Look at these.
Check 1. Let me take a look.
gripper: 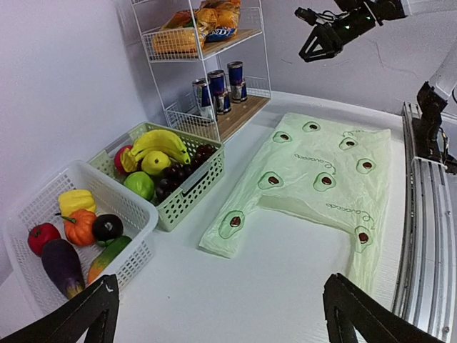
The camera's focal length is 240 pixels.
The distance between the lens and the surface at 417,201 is 39.0 cm.
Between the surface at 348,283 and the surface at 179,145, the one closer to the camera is the surface at 348,283.
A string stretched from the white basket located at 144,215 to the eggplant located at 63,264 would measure 18.3 cm.
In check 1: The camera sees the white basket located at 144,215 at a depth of 38.6 cm.
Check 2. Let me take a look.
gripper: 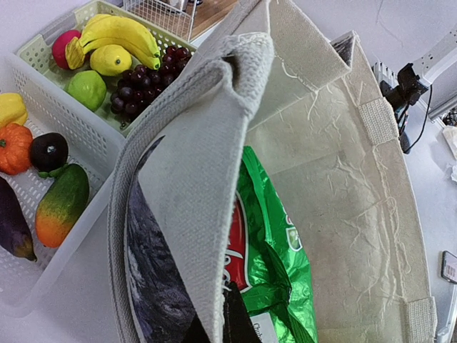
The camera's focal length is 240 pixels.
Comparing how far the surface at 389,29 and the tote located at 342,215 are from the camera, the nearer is the tote located at 342,215.
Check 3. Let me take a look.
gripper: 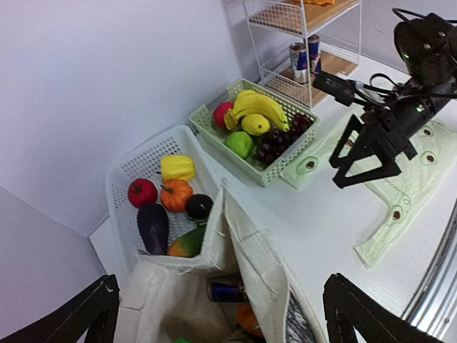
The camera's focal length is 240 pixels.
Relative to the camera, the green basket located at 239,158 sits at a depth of 56.1 cm.
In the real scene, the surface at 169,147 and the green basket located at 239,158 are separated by 21.4 cm, point to point.
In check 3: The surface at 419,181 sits 44.5 cm from the camera.
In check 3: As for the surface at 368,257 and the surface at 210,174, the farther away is the surface at 210,174.
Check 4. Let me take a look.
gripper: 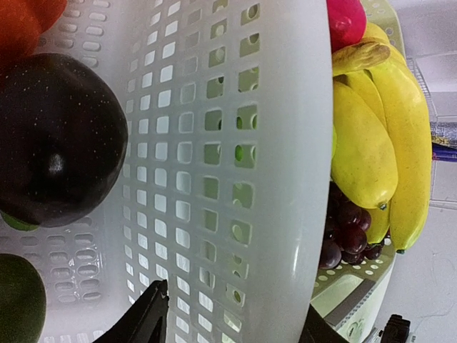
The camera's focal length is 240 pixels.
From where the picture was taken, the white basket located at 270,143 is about 5.2 cm away.
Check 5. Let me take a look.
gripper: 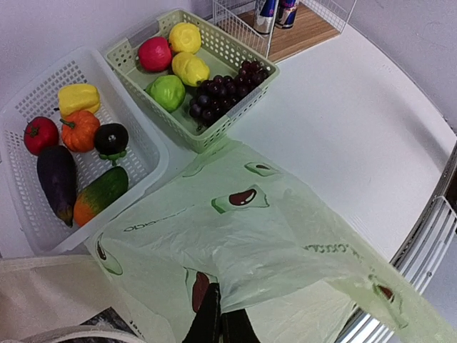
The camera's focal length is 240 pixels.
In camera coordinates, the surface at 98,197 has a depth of 34.8 cm.
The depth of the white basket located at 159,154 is 32.9 cm.
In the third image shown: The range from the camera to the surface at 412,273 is 35.7 cm.
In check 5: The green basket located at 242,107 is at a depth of 37.6 cm.
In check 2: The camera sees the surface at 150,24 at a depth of 37.7 cm.
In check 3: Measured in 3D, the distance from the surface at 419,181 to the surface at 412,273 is 21.7 cm.
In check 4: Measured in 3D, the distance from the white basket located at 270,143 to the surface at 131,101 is 9.6 cm.
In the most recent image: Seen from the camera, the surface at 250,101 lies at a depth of 38.2 cm.
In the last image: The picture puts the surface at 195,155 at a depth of 43.5 cm.
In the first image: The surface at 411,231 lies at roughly 35.1 cm from the camera.
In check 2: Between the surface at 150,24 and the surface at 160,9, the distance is 17.0 cm.
